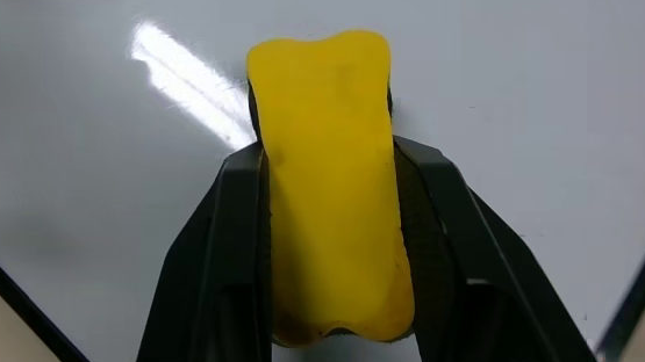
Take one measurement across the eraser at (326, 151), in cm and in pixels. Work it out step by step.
True size ~ 6.2 cm
Edges: (316, 41), (344, 331)
Apparent size = sqrt((344 - 316)**2 + (331 - 41)**2) = 291 px
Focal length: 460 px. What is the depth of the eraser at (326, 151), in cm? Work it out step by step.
Depth = focal length * true size / apparent size = 460 * 6.2 / 291 = 9.8 cm
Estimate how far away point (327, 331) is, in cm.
8.4
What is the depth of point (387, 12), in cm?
14.3
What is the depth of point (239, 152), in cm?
9.5
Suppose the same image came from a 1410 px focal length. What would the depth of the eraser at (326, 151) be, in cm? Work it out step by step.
Depth = focal length * true size / apparent size = 1410 * 6.2 / 291 = 30.0 cm
